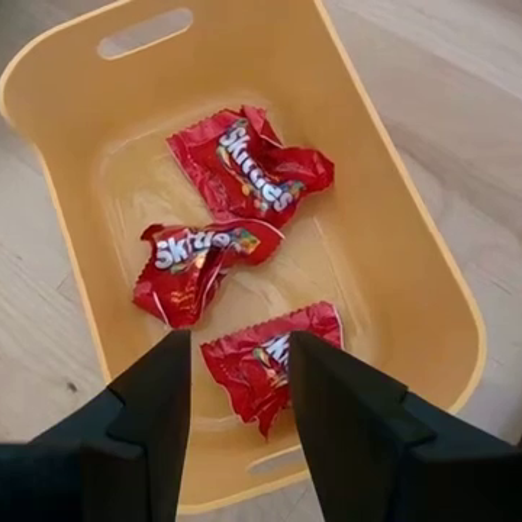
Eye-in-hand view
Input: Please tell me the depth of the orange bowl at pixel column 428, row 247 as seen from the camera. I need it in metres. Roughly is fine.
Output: 0.17
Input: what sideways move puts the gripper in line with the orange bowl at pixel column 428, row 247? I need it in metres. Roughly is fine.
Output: right 0.07
